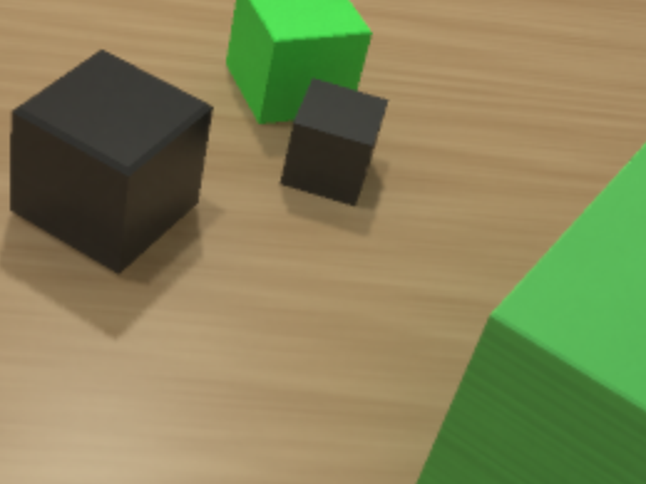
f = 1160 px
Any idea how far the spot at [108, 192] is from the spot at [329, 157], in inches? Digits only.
2

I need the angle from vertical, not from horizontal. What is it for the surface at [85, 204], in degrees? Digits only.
0

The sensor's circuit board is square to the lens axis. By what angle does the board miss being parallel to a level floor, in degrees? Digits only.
47

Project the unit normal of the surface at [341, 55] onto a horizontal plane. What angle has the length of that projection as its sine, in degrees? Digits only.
90

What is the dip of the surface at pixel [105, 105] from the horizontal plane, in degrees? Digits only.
0

